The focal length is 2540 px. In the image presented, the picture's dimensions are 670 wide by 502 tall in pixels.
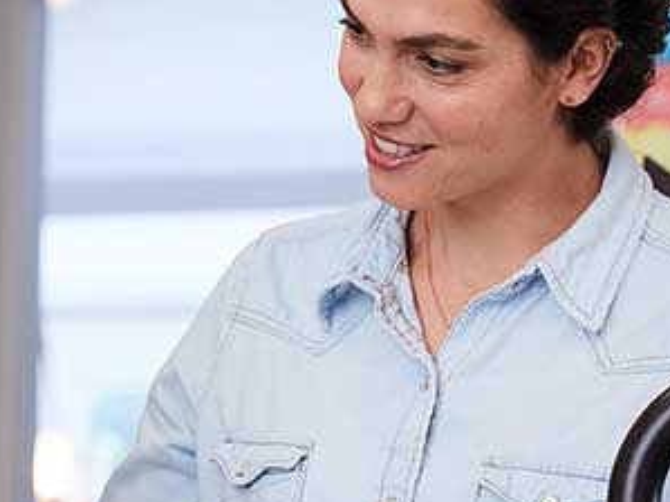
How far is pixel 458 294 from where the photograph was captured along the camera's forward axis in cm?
169

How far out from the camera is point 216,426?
1.69m

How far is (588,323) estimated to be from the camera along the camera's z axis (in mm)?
1607

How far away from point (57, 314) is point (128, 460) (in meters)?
7.04

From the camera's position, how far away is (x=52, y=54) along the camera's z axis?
7.25 meters

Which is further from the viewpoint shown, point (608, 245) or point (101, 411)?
point (101, 411)

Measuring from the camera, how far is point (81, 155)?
26.7 feet

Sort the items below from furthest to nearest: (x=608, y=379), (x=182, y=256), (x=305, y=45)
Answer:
(x=182, y=256) → (x=305, y=45) → (x=608, y=379)

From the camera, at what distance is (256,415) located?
65.8 inches

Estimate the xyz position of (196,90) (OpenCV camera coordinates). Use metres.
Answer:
(-0.41, -0.48, 7.60)

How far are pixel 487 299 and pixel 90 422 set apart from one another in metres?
7.16

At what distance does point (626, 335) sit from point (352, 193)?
6528 mm

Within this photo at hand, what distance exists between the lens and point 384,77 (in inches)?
62.6

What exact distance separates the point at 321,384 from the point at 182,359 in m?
0.13

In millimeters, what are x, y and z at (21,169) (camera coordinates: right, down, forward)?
(-530, -139, 4280)

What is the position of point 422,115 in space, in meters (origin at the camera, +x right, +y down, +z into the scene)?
(0.05, -0.08, 1.59)

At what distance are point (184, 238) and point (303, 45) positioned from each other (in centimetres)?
140

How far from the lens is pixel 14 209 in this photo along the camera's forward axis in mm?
4258

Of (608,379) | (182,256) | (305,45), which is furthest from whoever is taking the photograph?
(182,256)

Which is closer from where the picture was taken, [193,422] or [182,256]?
[193,422]

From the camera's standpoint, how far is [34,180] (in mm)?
4324

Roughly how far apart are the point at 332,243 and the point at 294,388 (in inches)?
4.5

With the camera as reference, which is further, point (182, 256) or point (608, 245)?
point (182, 256)
